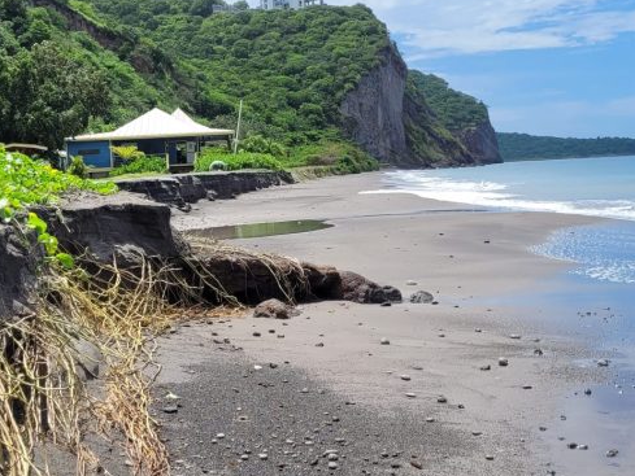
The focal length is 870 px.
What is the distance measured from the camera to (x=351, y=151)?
7816cm

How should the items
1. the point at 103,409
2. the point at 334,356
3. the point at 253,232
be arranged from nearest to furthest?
the point at 103,409 → the point at 334,356 → the point at 253,232

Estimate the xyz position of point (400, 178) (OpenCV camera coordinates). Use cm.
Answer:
(568, -417, 6166)

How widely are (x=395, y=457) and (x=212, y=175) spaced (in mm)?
34587

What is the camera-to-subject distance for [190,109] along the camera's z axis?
7019 cm

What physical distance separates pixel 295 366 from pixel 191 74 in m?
71.7

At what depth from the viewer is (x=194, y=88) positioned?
73.8 meters

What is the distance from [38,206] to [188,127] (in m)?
32.6

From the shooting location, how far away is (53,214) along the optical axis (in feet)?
26.4

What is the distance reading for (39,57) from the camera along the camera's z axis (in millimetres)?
35827

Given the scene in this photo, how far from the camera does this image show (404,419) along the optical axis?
256 inches

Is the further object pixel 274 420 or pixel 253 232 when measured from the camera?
pixel 253 232

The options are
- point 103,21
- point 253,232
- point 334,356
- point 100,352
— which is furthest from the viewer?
point 103,21

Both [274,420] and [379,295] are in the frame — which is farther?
[379,295]

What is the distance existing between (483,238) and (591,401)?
13092 millimetres

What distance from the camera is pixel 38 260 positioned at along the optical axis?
22.9 feet

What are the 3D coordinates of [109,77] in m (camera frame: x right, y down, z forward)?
(-14.47, -11.20, 59.40)

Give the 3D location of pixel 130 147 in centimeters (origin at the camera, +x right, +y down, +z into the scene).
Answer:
(-881, -428, 4029)

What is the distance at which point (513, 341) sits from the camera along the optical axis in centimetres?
937

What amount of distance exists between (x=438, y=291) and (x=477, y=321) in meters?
2.34

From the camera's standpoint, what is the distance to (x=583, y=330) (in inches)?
396

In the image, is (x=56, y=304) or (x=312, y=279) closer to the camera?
(x=56, y=304)

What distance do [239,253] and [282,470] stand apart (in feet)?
18.9
